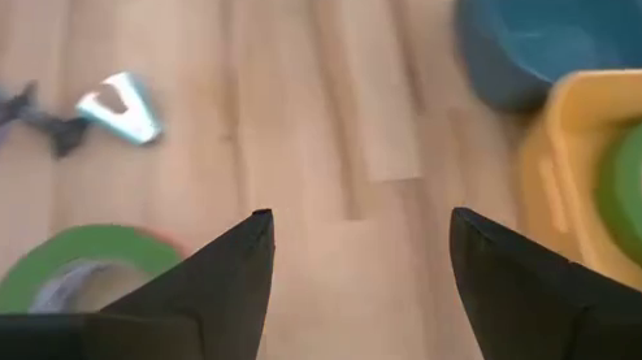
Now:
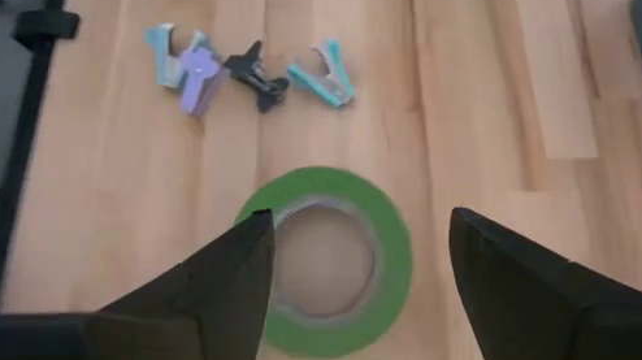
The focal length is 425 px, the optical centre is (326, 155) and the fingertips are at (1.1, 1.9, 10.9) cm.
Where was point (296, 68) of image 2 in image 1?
[92, 106]
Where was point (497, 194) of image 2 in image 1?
[318, 226]
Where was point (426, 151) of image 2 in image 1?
[242, 186]
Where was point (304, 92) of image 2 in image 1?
[106, 131]
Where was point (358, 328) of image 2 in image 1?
out of view
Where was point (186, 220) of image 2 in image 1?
out of view
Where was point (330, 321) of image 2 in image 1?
out of view
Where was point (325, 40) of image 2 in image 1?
[125, 74]
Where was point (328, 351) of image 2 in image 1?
out of view
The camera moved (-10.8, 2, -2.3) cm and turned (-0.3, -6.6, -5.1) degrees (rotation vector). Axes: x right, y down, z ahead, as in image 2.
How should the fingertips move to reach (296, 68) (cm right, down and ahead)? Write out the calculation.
Same point in image 1: (92, 106)
Lens distortion: small
Without the rotation = (92, 106) rotated by (0.3, 6.6, 5.1) degrees = (157, 89)
Parallax in x = 157 − 296 = -139 px
Pixels from centre = 157 − 326 = -169 px
Depth = (focal length × move right − pixels from centre × move ahead) / parallax = (425 × (-10.8) − (-169) × (-2.3)) / (-139) = (-4590 − 388.7) / (-139) = -4978.7 / (-139) = 35.8 cm
Right of the camera = (x − centre x) × depth / focal length = (296 − 326) × 35.8 / 425 = -2.5 cm
Down from the camera = (y − centre y) × depth / focal length = (68 − 155) × 35.8 / 425 = -7.3 cm
From the fingertips = (right, down, depth) − fingertips = (-2.5, -7.3, 35.8) − (1.1, 1.9, 10.9) = (-3.6, -9.2, 24.9) cm
If I closed now, would that point be between the fingertips? no
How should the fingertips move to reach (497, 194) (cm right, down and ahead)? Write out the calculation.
Same point in image 1: (318, 226)
Lens distortion: small
Without the rotation = (318, 226) rotated by (0.3, 6.6, 5.1) degrees = (361, 225)
Parallax in x = 361 − 497 = -136 px
Pixels from centre = 361 − 326 = 35 px
Depth = (focal length × move right − pixels from centre × move ahead) / parallax = (425 × (-10.8) − 35 × (-2.3)) / (-136) = (-4590 − (-80.5)) / (-136) = -4509.5 / (-136) = 33.2 cm
Right of the camera = (x − centre x) × depth / focal length = (497 − 326) × 33.2 / 425 = 13.4 cm
Down from the camera = (y − centre y) × depth / focal length = (194 − 155) × 33.2 / 425 = 3.0 cm
From the fingertips = (right, down, depth) − fingertips = (13.4, 3.0, 33.2) − (1.1, 1.9, 10.9) = (12.3, 1.1, 22.3) cm
If I closed now, would that point be between the fingertips? no
